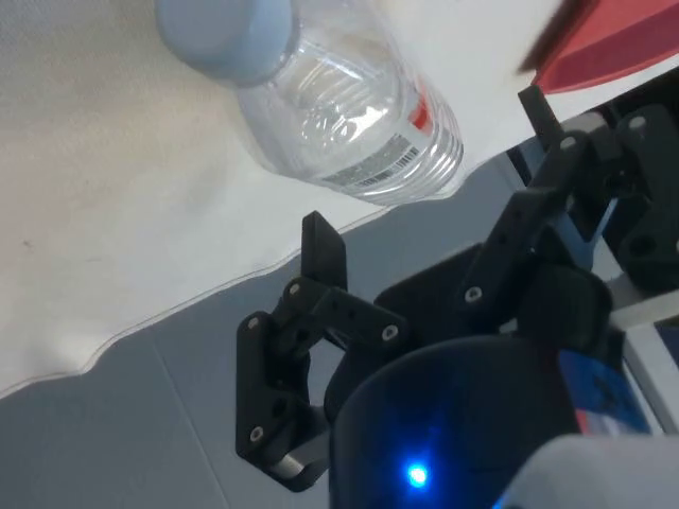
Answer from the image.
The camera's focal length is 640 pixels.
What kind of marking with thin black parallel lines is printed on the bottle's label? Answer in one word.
Barcode
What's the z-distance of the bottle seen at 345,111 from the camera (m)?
The distance between the lens and the bottle seen at 345,111 is 0.202 m.
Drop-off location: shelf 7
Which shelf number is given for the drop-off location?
The drop-off location is shelf 7.
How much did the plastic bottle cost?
I can't tell what the bottle cost from this photo.
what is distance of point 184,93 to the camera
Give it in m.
Along the camera's viewing axis, point 184,93 is 0.261 m out.
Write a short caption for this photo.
Robot gripper beside a clear plastic bottle
